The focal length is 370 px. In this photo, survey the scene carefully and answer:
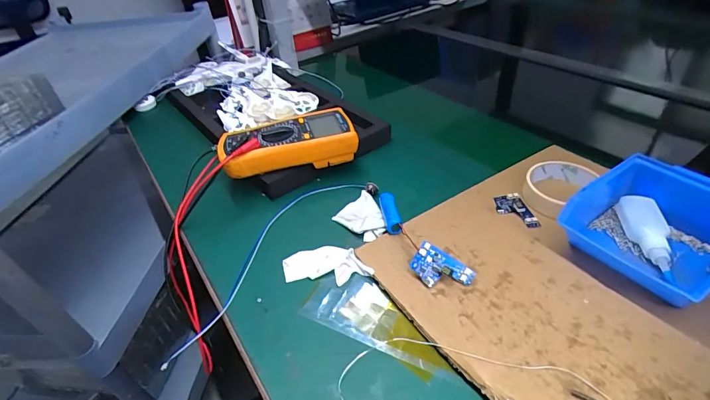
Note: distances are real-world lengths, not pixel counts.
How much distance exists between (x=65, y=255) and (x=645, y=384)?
41.85 inches

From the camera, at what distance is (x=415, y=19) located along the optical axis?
117.3 cm

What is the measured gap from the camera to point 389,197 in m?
0.471

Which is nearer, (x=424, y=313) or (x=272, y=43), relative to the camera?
(x=424, y=313)

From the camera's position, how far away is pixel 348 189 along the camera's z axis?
51.1cm

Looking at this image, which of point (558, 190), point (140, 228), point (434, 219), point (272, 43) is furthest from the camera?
point (140, 228)

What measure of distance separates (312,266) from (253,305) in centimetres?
7.2

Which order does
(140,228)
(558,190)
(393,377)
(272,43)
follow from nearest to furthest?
1. (393,377)
2. (558,190)
3. (272,43)
4. (140,228)

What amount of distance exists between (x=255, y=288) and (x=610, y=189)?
403 mm

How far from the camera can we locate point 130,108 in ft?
2.407

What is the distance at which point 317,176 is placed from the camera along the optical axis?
518mm

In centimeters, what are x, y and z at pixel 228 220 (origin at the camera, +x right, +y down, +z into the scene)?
(-16.3, 2.7, 48.2)

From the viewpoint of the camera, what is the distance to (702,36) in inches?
41.30

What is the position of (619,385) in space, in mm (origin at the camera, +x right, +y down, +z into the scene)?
(202, 142, 285)

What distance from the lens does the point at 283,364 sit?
12.94 inches

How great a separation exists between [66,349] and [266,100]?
1.660 ft

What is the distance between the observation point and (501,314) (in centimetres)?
33.7

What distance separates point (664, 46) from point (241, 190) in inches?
52.40

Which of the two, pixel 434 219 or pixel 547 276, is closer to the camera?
pixel 547 276

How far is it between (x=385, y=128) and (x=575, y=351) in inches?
15.32

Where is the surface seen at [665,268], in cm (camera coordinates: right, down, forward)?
(29.0, 6.4, 34.7)

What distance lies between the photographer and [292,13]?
0.895 metres

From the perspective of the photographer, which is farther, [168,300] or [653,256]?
[168,300]
